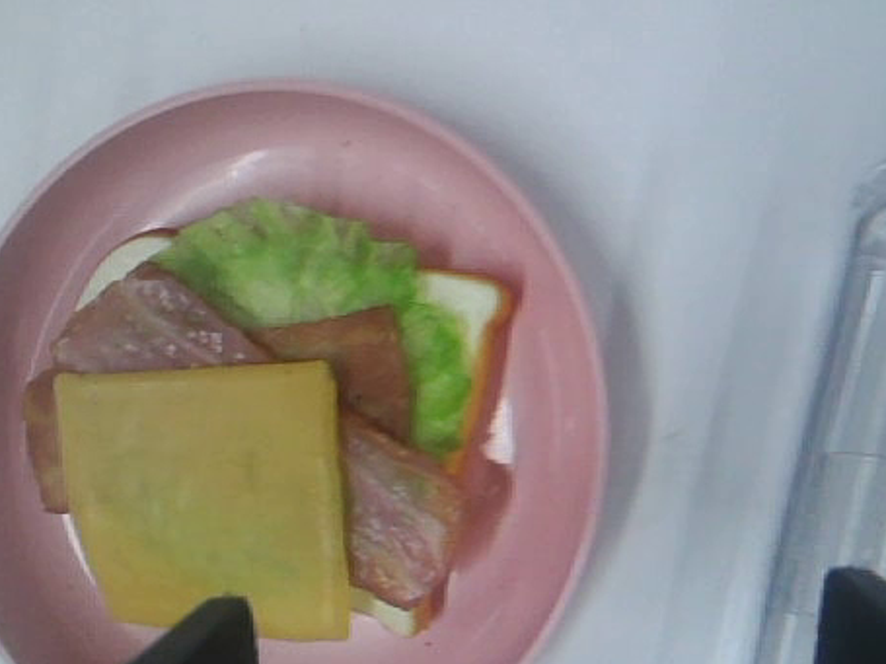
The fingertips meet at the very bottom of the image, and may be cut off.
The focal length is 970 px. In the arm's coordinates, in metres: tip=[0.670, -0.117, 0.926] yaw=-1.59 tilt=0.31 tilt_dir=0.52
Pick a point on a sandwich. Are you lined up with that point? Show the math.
Sandwich: at (248, 479)
Where the gripper would land: (594, 461)
Offset right in the image ≈ -0.100 m
Offset up in the image ≈ -0.009 m
Image right, in the arm's axes = (cos(yaw), sin(yaw)) = (cos(-1.59), sin(-1.59)) = (-0.019, -1.000)
Image up, in the arm's axes = (-sin(yaw), cos(yaw)) = (1.000, -0.019)
Move = offset right · image right + offset up · image up = -0.100 · (-0.019, -1.000) + (-0.009) · (1.000, -0.019) = (-0.007, 0.100) m
New position = tip + move = (0.670, -0.117) + (-0.007, 0.100) = (0.663, -0.017) m
Distance to move = √((-0.007)² + 0.100²) = 0.100 m
Lined up (within 0.02 m)? 0.100 ≥ 0.02, so no
